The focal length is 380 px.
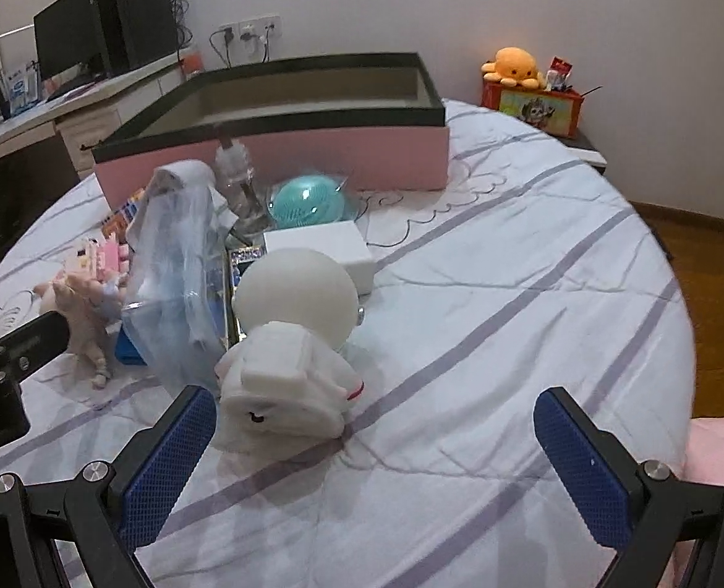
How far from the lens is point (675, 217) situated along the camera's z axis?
4.502 ft

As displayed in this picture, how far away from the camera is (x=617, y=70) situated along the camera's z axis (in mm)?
1010

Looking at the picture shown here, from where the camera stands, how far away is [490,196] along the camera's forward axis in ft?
0.798

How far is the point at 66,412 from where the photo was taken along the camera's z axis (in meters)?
0.139

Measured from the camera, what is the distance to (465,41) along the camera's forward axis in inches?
42.54

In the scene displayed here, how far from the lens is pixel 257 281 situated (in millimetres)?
132

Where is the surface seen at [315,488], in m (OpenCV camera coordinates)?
(-0.017, 0.068, 0.120)

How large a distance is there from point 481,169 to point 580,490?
0.249 metres

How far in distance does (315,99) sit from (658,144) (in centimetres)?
156.7

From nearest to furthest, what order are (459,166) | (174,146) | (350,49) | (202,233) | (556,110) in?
(202,233), (174,146), (459,166), (556,110), (350,49)

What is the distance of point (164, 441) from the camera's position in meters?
0.078

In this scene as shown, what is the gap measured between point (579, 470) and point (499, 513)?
4.4 centimetres

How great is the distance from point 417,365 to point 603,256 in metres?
0.137

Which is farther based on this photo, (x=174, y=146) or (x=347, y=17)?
(x=347, y=17)

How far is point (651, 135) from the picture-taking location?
1148 millimetres

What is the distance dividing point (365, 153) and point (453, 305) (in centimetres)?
12.4

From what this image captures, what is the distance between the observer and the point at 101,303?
149 millimetres

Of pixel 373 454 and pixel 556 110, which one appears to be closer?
pixel 373 454

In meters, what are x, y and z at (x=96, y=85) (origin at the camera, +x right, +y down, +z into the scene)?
(-0.910, -0.694, 0.912)

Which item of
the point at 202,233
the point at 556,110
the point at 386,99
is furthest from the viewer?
the point at 556,110

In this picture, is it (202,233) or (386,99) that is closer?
(202,233)

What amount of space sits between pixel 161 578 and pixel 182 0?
65.61 inches

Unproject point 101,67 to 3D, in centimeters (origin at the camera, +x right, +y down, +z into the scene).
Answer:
(-107.4, -90.9, 107.6)
